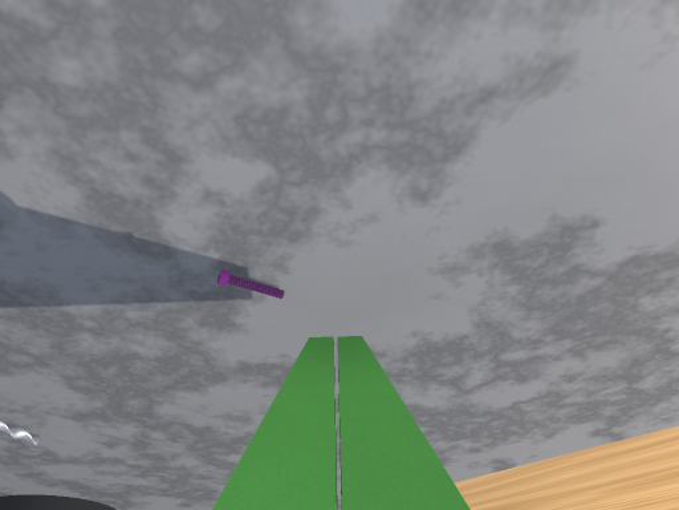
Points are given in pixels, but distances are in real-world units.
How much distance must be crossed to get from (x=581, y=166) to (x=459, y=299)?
2.27 inches

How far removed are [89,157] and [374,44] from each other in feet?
0.226

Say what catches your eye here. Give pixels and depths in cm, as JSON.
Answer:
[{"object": "bolt", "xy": [248, 284], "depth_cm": 14.1}]

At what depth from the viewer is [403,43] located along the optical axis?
0.297 feet

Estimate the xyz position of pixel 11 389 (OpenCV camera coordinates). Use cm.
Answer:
(-13.4, 5.5, 19.2)

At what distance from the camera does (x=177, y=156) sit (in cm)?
10.9

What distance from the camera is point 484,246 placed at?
0.136m

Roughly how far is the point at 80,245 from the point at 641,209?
0.153m

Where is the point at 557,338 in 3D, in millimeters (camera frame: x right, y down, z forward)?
(82, 31, 177)

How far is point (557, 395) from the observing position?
0.705 feet

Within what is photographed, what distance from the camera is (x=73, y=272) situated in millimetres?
138

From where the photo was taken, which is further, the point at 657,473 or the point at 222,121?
the point at 657,473

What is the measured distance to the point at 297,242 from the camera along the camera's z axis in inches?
5.19

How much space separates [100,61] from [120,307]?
0.085 m

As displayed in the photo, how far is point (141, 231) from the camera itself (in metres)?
0.127

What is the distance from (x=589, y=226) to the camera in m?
0.131

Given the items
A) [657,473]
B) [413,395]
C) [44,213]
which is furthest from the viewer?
[657,473]

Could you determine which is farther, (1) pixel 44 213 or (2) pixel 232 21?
(1) pixel 44 213
